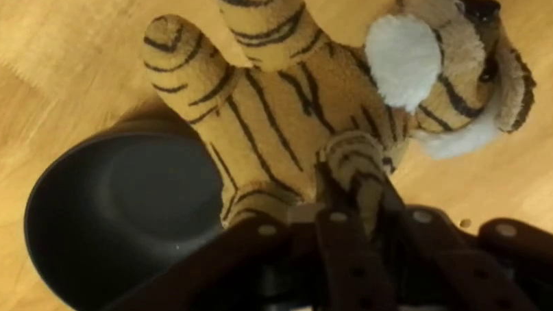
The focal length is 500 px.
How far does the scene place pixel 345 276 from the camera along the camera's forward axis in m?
0.097

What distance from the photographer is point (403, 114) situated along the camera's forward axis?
0.179 metres

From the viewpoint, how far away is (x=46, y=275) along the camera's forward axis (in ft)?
1.173

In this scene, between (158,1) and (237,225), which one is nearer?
(237,225)

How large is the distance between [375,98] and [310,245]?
0.069 meters

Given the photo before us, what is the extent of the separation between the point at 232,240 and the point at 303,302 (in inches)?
1.02

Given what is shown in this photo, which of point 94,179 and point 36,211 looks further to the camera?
point 94,179

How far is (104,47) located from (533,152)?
0.326m

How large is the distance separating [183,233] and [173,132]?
0.129 metres

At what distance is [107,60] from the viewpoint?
35.0cm

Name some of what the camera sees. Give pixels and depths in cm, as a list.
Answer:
- bowl (91, 222): 39.5 cm

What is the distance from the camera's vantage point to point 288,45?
0.548 ft

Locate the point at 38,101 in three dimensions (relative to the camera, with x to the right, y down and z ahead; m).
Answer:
(-0.175, -0.040, 0.363)

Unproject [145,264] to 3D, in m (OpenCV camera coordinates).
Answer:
(-0.110, 0.091, 0.420)

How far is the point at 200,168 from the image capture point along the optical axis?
1.278ft

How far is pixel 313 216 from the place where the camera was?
14.2cm

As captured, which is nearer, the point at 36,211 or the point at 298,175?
the point at 298,175

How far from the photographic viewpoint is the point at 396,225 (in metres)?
0.132
